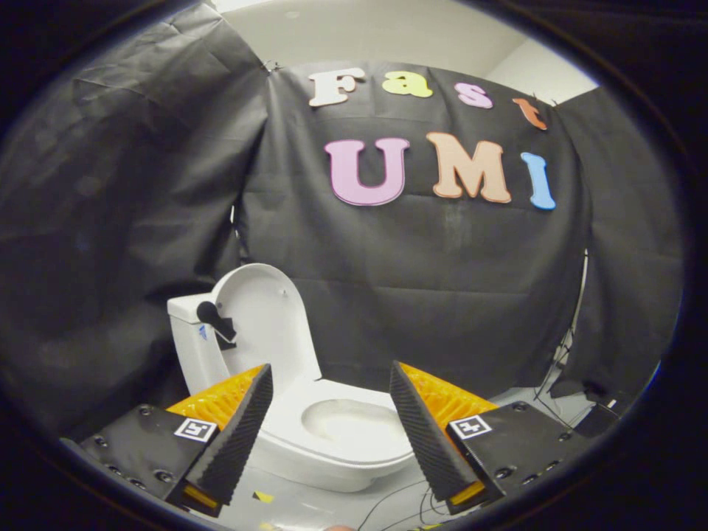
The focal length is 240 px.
### Which object, the spot at pixel (x=408, y=281) or the spot at pixel (x=165, y=309), has more distance to the camera?
In terms of distance to the camera, between the spot at pixel (x=408, y=281) and the spot at pixel (x=165, y=309) the larger belongs to the spot at pixel (x=408, y=281).

### I want to know how far the spot at pixel (x=408, y=281) is from the spot at pixel (x=245, y=233).
The spot at pixel (x=408, y=281) and the spot at pixel (x=245, y=233) are 64.1 cm apart.

### Between the spot at pixel (x=509, y=410) and the spot at pixel (x=293, y=290), what's the distance?
The 3D distance between the spot at pixel (x=509, y=410) and the spot at pixel (x=293, y=290) comes to 63.8 cm.

